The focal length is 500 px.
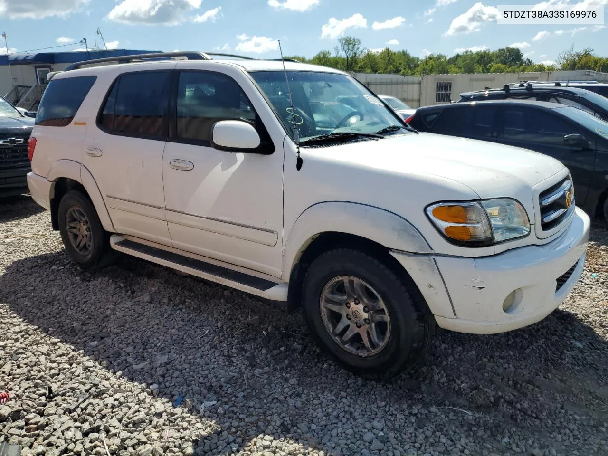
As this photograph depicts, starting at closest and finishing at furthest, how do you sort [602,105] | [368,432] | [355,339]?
[368,432] < [355,339] < [602,105]

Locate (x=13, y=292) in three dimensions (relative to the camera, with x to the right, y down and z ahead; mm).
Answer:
(-2738, 611, 4680)

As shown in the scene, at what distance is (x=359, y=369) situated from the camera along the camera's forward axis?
313 cm

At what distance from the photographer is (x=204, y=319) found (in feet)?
13.3

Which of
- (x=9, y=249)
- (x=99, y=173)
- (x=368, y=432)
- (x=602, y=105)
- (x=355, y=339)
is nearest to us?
(x=368, y=432)

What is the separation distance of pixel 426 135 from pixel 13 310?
382 centimetres

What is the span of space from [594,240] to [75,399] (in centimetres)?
563

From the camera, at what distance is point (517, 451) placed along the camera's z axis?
8.45 ft

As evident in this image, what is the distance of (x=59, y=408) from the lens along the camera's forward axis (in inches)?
116

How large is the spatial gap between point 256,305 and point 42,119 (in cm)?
310

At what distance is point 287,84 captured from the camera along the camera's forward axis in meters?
3.60

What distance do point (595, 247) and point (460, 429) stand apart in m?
3.82

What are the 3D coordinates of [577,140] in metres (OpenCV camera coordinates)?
(3.47, -1.11, 6.29)

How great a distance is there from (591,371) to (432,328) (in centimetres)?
118

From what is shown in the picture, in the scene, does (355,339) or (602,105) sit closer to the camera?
(355,339)

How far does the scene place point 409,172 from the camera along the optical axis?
2.82m

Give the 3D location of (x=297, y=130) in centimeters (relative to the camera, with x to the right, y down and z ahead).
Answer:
(-4, -66, 335)

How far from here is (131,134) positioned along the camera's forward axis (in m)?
4.27

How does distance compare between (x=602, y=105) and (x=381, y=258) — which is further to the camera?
(x=602, y=105)

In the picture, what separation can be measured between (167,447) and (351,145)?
2.15 meters

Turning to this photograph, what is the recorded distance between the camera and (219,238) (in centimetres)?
370

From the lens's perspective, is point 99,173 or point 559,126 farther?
point 559,126

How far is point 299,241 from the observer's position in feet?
10.4
